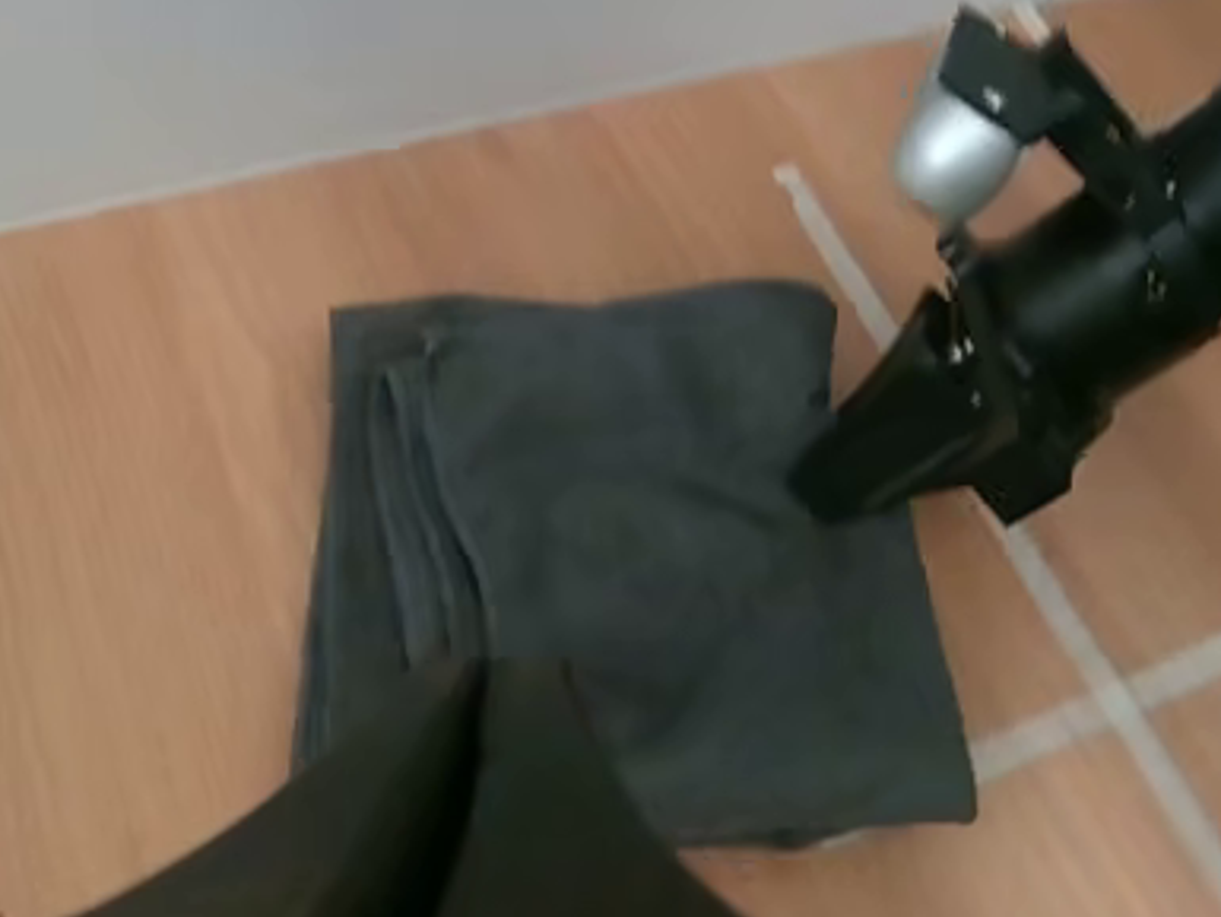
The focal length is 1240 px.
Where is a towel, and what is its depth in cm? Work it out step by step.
Pixel: (556, 480)
Edge pixels: (315, 564), (918, 564)
Apparent size = 918 - 315 = 603 px
Real size ≈ 19.2 cm
Distance from the camera = focal length · real size / apparent size = 1240 · 19.2 / 603 = 39.5 cm
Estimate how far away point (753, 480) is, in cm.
41.1
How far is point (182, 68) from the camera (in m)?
0.420
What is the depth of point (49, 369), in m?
0.416
